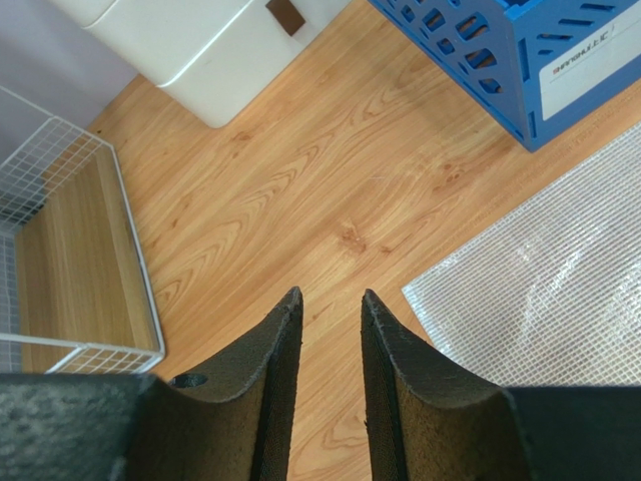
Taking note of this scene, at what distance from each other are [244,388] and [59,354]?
48.5cm

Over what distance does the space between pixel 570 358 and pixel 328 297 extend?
0.559 ft

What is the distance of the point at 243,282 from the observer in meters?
0.387

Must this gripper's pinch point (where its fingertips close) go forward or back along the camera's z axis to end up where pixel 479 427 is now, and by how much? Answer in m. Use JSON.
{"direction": "back", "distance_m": 0.109}

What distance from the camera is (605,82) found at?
26.4 cm

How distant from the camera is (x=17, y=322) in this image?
1.722 feet

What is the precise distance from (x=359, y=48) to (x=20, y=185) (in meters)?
0.513

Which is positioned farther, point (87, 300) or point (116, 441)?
point (87, 300)

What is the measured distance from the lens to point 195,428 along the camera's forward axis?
0.149ft

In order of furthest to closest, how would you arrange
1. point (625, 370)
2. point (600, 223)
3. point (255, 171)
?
1. point (255, 171)
2. point (600, 223)
3. point (625, 370)

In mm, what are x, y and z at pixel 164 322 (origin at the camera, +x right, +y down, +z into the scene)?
(-149, 78, 419)

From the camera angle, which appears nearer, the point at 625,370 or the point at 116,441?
the point at 116,441

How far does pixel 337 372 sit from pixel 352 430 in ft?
0.134

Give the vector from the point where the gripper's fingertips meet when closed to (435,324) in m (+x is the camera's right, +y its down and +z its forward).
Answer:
(0.074, 0.037, 0.142)

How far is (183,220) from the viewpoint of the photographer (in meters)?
0.452

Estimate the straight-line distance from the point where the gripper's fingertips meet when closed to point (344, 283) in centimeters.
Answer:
18.9

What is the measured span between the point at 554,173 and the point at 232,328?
0.910ft

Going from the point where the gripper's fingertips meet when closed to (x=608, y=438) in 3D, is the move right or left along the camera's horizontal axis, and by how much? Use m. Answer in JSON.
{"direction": "right", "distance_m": 0.017}

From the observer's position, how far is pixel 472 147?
320mm

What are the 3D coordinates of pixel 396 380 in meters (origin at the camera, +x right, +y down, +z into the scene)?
(0.013, 0.024, 0.075)

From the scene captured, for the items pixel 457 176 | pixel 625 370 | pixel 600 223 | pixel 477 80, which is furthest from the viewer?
pixel 457 176

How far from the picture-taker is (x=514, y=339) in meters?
0.264

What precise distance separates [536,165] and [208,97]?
1.024 ft

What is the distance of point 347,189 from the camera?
0.364 meters

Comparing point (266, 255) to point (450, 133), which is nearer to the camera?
point (450, 133)

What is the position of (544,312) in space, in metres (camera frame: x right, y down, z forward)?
(0.139, 0.044, 0.261)

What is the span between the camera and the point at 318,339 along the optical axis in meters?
0.331
